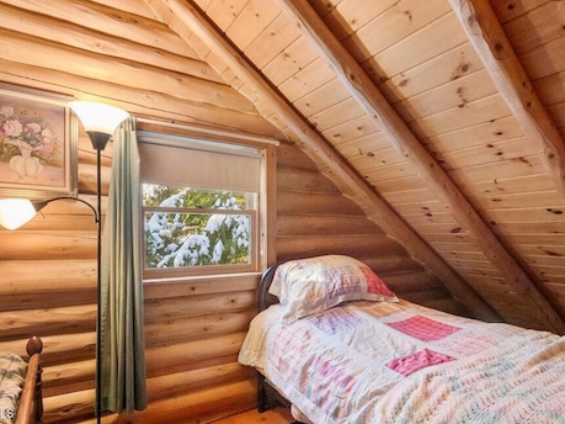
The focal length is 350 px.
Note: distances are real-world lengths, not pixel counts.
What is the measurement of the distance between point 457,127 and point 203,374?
2.21 meters

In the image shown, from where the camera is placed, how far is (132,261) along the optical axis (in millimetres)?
2106

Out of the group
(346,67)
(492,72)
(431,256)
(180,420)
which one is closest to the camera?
(492,72)

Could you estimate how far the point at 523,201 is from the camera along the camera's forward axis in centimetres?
203

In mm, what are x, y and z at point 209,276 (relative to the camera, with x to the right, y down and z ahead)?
(-495, 446, 2491)

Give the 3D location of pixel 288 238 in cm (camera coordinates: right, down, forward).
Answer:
(5, 21, 281)

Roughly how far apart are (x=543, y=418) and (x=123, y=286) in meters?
1.99

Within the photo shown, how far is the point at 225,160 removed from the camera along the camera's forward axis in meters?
2.61

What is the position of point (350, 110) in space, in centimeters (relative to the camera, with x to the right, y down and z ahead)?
(42, -62, 215)

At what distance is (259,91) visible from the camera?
231cm

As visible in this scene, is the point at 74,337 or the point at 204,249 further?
the point at 204,249

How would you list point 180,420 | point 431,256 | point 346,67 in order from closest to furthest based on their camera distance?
point 346,67
point 180,420
point 431,256

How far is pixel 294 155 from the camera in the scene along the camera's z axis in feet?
9.36

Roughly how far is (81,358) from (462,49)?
8.29ft

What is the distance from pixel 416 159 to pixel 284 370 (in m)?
1.40

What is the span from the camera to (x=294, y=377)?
1.81 metres

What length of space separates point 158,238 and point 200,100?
3.22ft

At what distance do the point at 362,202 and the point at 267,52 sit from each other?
151cm

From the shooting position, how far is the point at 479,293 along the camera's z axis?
10.9 feet

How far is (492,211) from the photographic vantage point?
7.50ft

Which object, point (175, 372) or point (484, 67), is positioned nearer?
point (484, 67)

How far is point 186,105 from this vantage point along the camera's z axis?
95.4 inches

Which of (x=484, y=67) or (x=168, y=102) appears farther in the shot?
(x=168, y=102)
